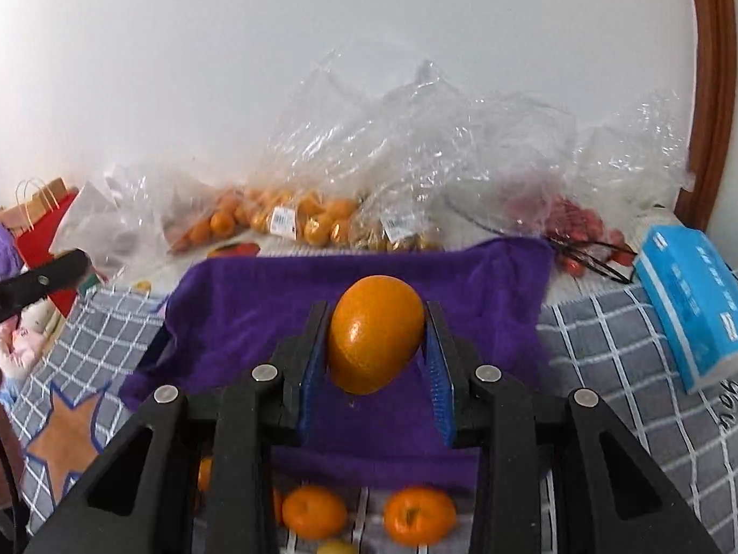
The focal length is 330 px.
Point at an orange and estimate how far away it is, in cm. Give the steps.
Position in the image: (377, 321)
Edges: (333, 311), (411, 358)
Size in pixels = √((411 - 333)² + (358 - 311)²) = 91 px
Real size ≈ 3.0 cm
Depth = focal length × real size / size in pixels = 330 × 3.0 / 91 = 10.9 cm
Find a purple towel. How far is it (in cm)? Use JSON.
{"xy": [231, 308], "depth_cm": 32.9}
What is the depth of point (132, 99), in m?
0.47
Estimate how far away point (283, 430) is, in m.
0.06
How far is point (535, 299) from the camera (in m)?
0.28
